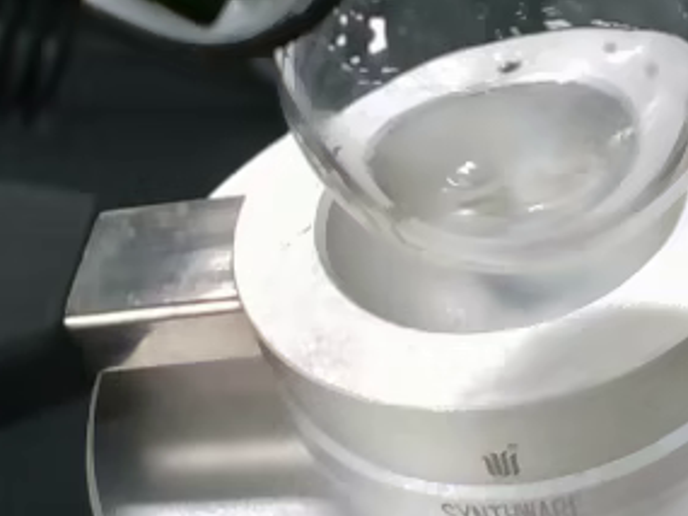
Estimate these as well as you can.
Operator: At what distance from the camera does the surface at (368, 239) appear?
Robot: 209 millimetres.
Operator: So which is further, the surface at (83, 148) or the surface at (488, 408)?
Robot: The surface at (83, 148).
Operator: From where the camera stands, is the surface at (170, 167) or the surface at (15, 456) closer?
Robot: The surface at (15, 456).
